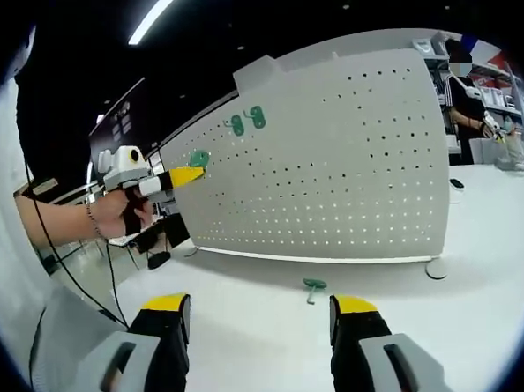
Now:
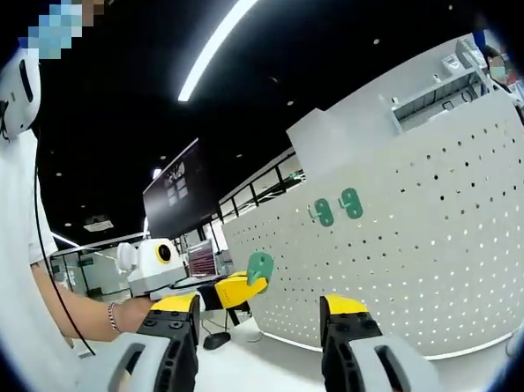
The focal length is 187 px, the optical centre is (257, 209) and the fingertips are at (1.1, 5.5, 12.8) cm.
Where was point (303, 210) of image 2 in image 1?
[221, 124]
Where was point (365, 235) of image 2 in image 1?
[268, 141]
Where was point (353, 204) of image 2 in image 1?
[258, 118]
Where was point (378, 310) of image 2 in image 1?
[297, 217]
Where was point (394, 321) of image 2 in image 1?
[313, 228]
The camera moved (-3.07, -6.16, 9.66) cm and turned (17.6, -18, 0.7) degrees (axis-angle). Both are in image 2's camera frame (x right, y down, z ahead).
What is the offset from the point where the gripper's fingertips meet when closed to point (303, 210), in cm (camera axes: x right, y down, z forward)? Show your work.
Same point in image 1: (221, 124)
Lens distortion: too large to triangulate
Estimated depth ≈ 31.6 cm
Right of the camera = (x - centre x) * depth / focal length = (303 - 257) * 31.6 / 187 = 7.8 cm
Down from the camera = (y - centre y) * depth / focal length = (210 - 209) * 31.6 / 187 = 0.2 cm
Offset = (right, down, depth) - fingertips = (7.8, 0.2, 31.6) - (1.1, 5.5, 12.8) = (6.7, -5.3, 18.8) cm
If I closed now, would that point be between the fingertips? no
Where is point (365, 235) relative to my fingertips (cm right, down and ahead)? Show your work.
Same point in image 1: (268, 141)
Lens distortion: too large to triangulate
Estimated depth ≈ 23.5 cm
Right of the camera ≈ 15.6 cm
Down from the camera ≈ 3.8 cm
Offset = (right, down, depth) - fingertips = (15.6, 3.8, 23.5) - (1.1, 5.5, 12.8) = (14.5, -1.7, 10.7) cm
If I closed now, would that point be between the fingertips? no
